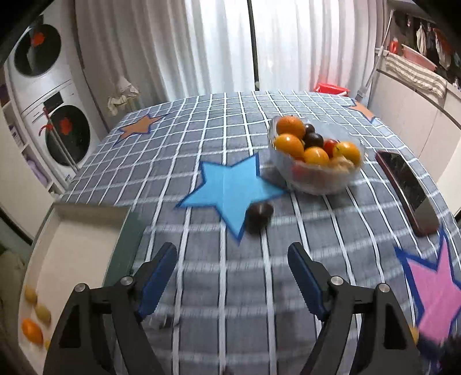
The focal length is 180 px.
[INFO] the dark round fruit at x=258, y=214 distance from lens: 16.2 centimetres
[INFO] the dark round fruit at x=258, y=214 span across: 2.3 centimetres
[INFO] the red fruit at x=328, y=143 → the dark round fruit at x=258, y=214 length: 12.7 centimetres
